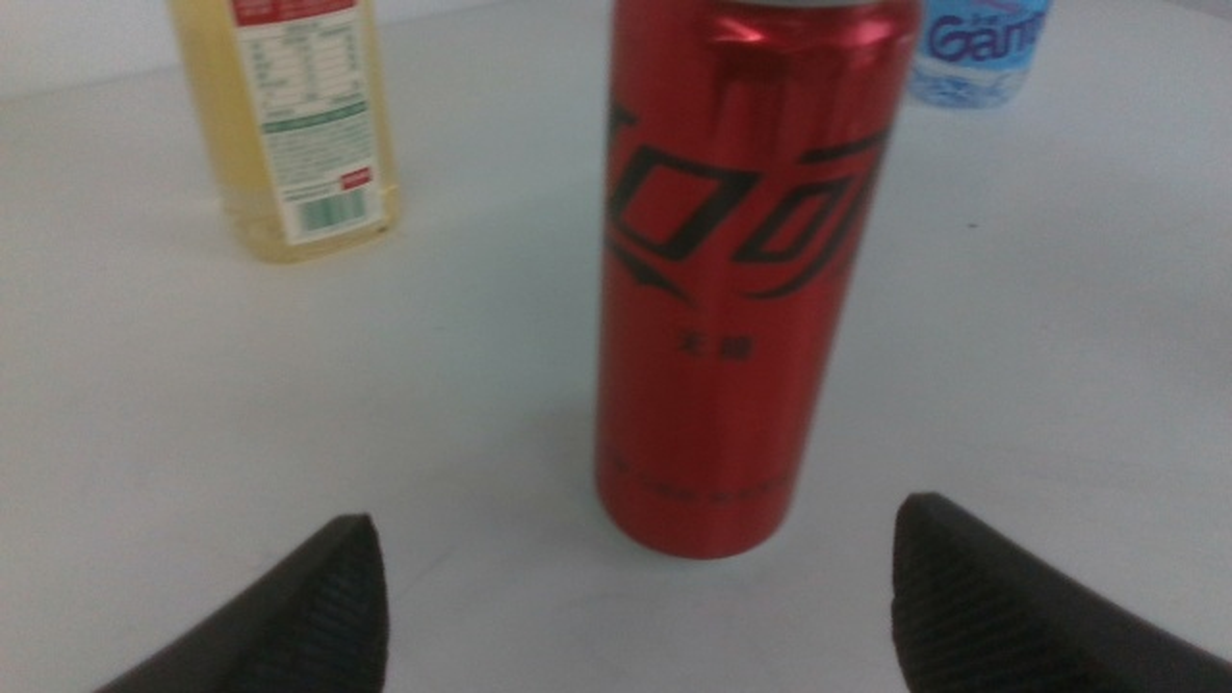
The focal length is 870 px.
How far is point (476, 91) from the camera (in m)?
0.464
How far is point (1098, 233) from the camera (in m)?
0.364
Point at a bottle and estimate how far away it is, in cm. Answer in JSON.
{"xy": [280, 54], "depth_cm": 28.3}
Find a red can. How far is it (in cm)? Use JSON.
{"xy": [755, 83], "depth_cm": 14.6}
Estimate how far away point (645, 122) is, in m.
0.160
